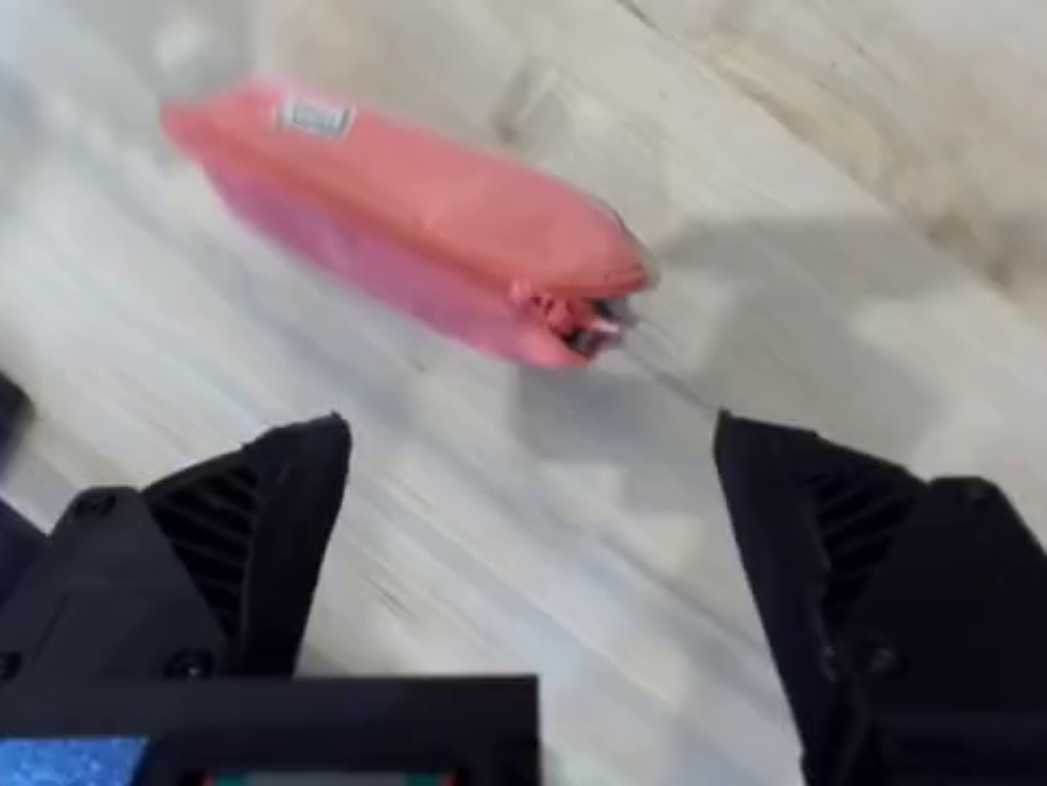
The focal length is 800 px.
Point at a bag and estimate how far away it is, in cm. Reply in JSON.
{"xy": [461, 236], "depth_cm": 33.8}
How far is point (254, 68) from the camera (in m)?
0.426
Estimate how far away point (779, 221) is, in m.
0.397
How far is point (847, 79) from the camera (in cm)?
38.2
